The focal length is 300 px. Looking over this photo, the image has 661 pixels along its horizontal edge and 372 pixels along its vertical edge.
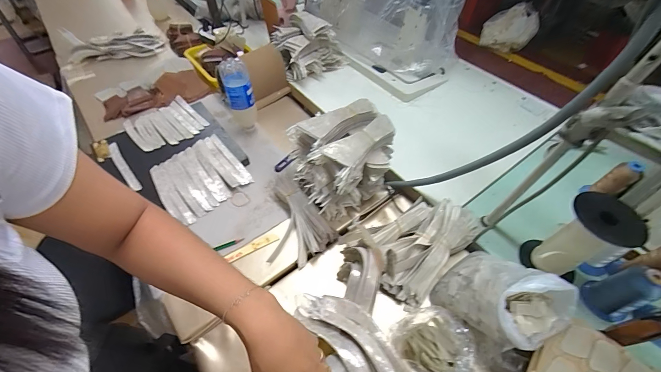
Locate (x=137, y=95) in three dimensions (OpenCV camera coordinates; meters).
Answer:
(-0.582, -0.275, 0.898)

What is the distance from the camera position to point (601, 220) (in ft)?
1.447

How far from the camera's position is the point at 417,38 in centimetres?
88.5

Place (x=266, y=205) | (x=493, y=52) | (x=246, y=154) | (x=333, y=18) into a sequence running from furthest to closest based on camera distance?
(x=493, y=52)
(x=333, y=18)
(x=246, y=154)
(x=266, y=205)

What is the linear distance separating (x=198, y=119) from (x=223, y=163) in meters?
0.189

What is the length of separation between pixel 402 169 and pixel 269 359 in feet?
2.712

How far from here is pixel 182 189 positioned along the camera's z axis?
67.9cm

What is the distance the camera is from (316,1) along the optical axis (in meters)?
1.073

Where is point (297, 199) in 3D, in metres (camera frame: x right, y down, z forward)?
(-0.072, 0.029, 0.647)

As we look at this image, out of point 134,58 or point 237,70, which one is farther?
point 134,58

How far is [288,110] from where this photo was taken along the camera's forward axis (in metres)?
0.901

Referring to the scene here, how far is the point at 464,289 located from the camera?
1.602 feet

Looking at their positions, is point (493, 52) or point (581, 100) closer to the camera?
point (581, 100)

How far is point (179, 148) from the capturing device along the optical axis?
777mm

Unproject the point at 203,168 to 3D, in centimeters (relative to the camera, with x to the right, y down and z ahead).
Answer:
(-30.6, -4.1, 71.8)

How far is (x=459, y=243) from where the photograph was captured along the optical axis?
594mm

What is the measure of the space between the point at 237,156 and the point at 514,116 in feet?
2.591

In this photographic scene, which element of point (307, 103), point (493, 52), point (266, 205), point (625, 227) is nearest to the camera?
point (625, 227)

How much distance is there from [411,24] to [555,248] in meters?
0.709

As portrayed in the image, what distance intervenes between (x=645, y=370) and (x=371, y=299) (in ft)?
1.316

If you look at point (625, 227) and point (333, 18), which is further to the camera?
point (333, 18)

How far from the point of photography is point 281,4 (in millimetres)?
1097

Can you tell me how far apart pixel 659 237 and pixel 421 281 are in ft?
1.432
